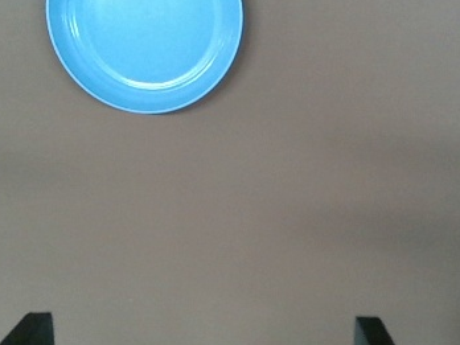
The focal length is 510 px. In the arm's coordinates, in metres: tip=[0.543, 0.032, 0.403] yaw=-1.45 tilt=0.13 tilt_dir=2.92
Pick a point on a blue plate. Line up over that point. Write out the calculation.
Blue plate: pixel (143, 1)
Where the gripper would land: (244, 110)
Error right in the picture ≈ -0.102 m
Error up in the picture ≈ 0.115 m
Picture right, in the arm's axes = (cos(yaw), sin(yaw)) = (cos(-1.45), sin(-1.45)) = (0.121, -0.993)
Picture up, in the arm's axes = (-sin(yaw), cos(yaw)) = (0.993, 0.121)
Move = error right · picture right + error up · picture up = -0.102 · (0.121, -0.993) + 0.115 · (0.993, 0.121) = (0.102, 0.115) m
Target = tip + move = (0.543, 0.032) + (0.102, 0.115) = (0.645, 0.147) m
Length of the move = √(0.102² + 0.115²) = 0.154 m
Lined up to begin with (within 0.02 m)? 0.154 ≥ 0.02, so no
